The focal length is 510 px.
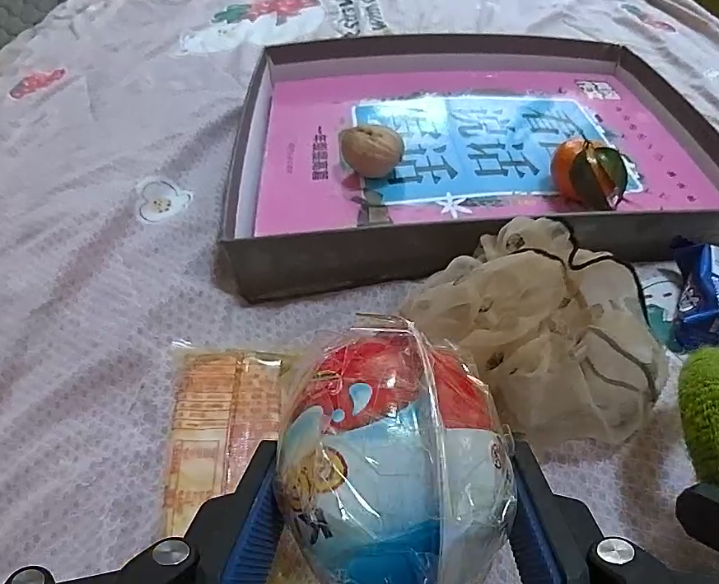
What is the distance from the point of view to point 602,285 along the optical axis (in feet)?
0.56

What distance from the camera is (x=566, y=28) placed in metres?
0.45

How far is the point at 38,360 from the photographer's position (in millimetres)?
198

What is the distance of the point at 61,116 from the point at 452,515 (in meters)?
0.44

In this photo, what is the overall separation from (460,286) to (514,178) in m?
0.14

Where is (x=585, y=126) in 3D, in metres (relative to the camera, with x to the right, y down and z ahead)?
(0.154, -0.117, 0.314)

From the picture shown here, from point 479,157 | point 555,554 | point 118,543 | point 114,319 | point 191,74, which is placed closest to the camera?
point 555,554

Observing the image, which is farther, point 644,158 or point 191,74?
point 191,74

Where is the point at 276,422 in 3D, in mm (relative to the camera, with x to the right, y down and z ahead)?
(-27, 42, 159)

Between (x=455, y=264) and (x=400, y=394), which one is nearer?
(x=400, y=394)

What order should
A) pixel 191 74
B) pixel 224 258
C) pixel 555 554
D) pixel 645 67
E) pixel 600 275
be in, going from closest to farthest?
1. pixel 555 554
2. pixel 600 275
3. pixel 224 258
4. pixel 645 67
5. pixel 191 74

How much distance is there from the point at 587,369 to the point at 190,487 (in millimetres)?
132

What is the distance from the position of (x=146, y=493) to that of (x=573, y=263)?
17.5 cm

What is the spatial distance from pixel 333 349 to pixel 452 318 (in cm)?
6.4

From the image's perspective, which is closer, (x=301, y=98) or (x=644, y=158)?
(x=644, y=158)

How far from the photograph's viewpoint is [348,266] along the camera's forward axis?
0.22 m

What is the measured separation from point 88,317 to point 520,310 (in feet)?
0.61

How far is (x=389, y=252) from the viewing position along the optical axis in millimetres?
216

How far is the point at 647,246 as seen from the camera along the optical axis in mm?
220

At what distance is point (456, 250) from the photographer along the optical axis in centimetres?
21.7

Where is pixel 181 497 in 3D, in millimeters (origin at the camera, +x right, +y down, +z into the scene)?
(-56, 62, 140)

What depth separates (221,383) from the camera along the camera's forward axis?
168 millimetres

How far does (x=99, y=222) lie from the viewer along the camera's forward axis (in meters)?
0.26
